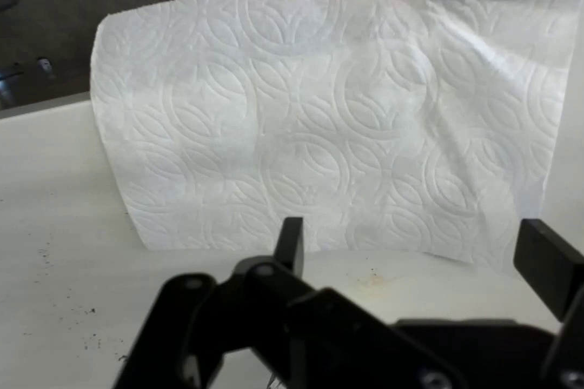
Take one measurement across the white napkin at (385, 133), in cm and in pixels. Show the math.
Actual size ≈ 28.2 cm
Edge pixels: (100, 133), (556, 133)
Size in the image = 556 − 100 = 456 px
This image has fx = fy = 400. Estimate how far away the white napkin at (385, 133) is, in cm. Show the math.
Distance from the camera = focal length × actual size ÷ size in the image = 400 × 28.2 ÷ 456 = 24.7 cm
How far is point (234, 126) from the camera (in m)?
0.248
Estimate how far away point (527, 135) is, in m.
0.232
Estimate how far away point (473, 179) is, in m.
0.250
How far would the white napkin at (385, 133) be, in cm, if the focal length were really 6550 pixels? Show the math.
Distance from the camera = focal length × actual size ÷ size in the image = 6550 × 28.2 ÷ 456 = 405.1 cm
